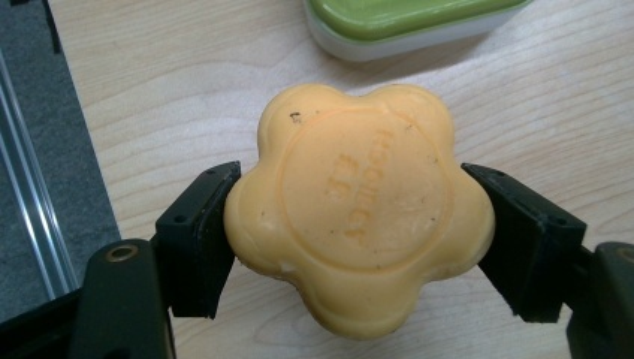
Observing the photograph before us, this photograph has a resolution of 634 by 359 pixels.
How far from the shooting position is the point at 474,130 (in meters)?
0.148

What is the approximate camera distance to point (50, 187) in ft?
2.777

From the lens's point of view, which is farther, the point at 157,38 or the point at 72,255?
the point at 72,255

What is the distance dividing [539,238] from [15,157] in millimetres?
1157

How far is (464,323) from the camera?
0.150 m

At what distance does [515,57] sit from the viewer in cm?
14.6

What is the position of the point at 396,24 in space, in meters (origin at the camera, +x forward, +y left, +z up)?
(0.111, -0.027, 0.053)

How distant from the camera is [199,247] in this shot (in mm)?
66

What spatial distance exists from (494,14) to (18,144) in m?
1.128

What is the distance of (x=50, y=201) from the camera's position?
84.7cm

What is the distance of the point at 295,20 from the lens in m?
0.149

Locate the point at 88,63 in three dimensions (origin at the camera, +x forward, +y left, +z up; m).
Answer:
(0.154, 0.109, 0.056)

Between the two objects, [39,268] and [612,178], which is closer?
[612,178]

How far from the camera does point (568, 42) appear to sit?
0.145 m

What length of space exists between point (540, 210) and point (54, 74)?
43.77 inches

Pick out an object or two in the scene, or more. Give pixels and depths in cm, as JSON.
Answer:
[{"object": "dish", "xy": [404, 23], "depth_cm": 11.1}, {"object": "wooden table", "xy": [187, 90], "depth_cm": 15.3}]

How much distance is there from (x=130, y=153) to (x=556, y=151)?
19.8 centimetres

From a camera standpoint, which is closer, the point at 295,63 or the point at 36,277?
the point at 295,63
